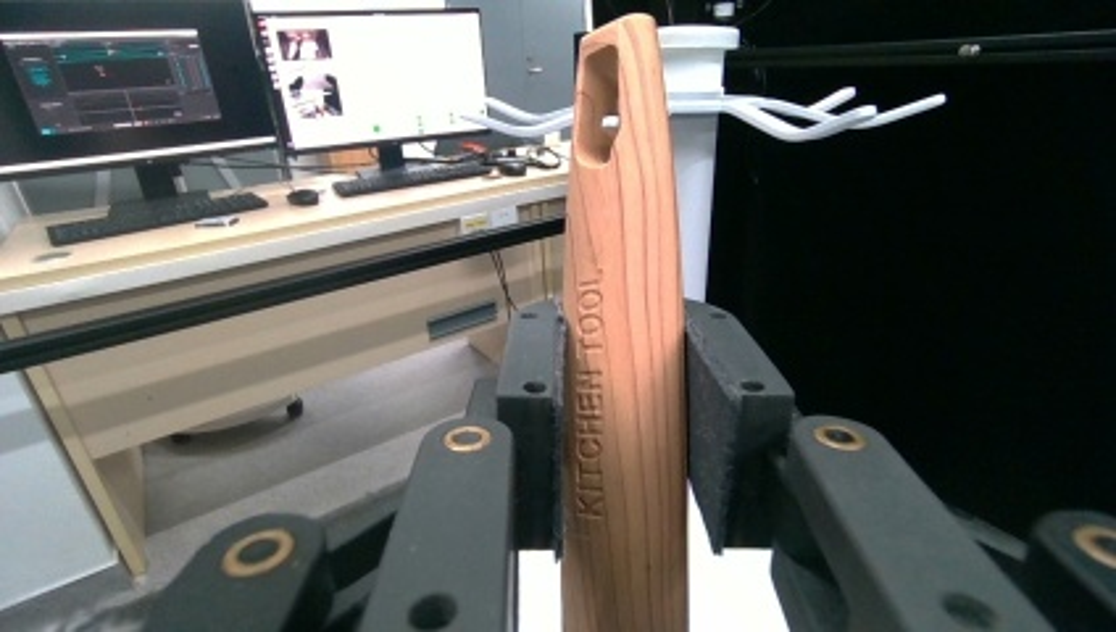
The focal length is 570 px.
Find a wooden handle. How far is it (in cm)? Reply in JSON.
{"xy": [622, 290], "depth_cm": 9.2}
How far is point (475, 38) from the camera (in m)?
1.645
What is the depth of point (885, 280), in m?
1.093
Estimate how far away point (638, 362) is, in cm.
9.1
